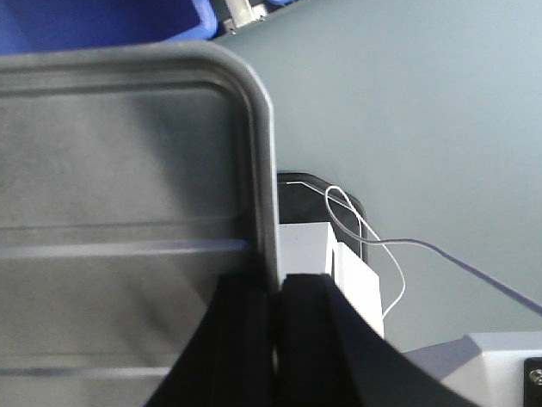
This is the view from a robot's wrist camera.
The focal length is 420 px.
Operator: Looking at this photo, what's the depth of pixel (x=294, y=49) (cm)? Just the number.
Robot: 97.7
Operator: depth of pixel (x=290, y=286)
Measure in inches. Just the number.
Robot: 4.5
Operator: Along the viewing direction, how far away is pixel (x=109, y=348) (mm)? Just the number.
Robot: 143
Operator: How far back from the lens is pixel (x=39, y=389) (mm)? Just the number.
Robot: 154
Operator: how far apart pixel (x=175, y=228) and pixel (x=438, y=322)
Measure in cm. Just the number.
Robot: 119.3
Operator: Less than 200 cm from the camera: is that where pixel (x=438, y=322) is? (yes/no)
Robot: yes
